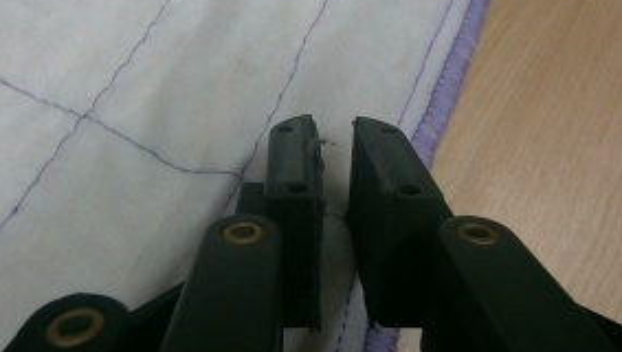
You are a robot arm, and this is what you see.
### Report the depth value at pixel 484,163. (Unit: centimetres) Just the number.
12.1

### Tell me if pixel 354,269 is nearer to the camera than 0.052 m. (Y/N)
N

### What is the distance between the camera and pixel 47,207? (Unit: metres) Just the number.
0.100

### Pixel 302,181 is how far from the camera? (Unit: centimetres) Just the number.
7.8

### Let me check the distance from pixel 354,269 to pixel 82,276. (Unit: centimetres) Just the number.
5.5

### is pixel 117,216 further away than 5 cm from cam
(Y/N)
Y

